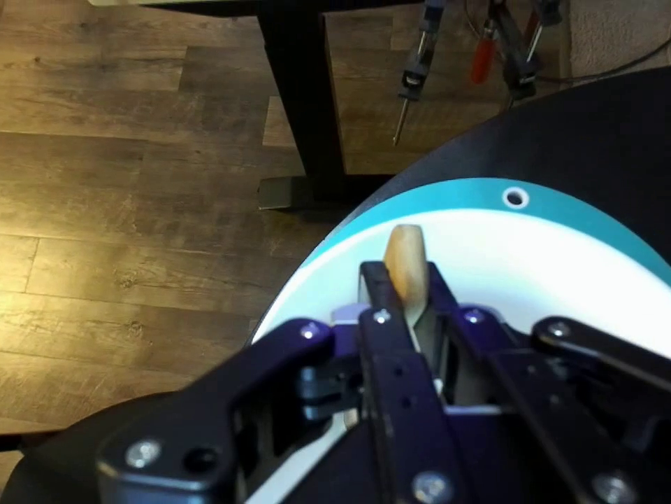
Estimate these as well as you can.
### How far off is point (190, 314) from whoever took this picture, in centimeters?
~123.4 cm.

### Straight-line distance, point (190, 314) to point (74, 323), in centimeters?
~29.9 cm.

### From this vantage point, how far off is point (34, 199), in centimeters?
~134.6 cm.

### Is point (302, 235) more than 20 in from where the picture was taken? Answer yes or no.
Yes.

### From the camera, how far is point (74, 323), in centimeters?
~124.8 cm.

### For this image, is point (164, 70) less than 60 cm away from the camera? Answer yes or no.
No.

